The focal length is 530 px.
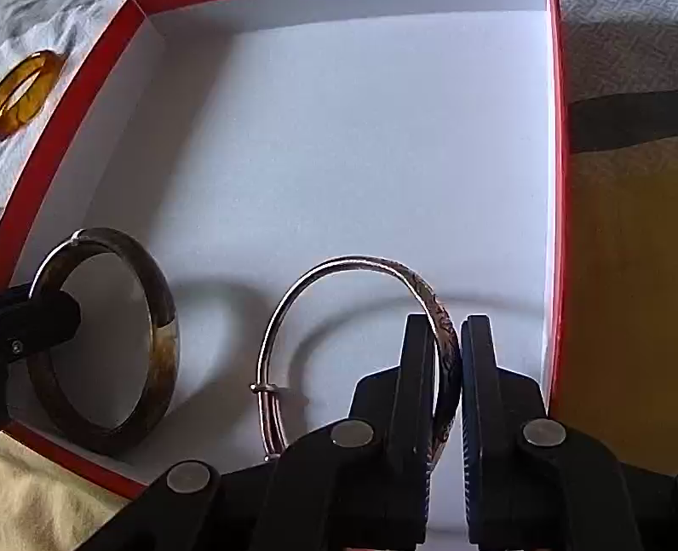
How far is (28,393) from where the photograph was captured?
7.18 inches

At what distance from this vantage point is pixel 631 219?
14.1 centimetres

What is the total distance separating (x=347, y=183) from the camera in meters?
0.183

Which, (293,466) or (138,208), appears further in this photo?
(138,208)

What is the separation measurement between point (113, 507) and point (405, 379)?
0.391ft

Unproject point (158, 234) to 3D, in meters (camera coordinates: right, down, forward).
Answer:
(-0.072, -0.014, 0.200)

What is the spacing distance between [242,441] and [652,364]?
119 millimetres

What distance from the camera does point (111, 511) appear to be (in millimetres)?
150

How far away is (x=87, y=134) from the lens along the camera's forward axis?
21.9 cm

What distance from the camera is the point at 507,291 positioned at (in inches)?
5.79

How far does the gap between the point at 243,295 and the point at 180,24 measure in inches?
5.96

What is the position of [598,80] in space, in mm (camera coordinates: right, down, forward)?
(94, -71, 167)

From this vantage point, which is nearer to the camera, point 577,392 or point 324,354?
point 577,392

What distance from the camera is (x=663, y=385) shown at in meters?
0.118

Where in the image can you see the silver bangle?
[342, 272]

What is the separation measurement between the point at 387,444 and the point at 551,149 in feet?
0.402

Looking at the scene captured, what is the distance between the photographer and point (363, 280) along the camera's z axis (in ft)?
0.542

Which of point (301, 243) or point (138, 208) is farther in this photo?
point (138, 208)
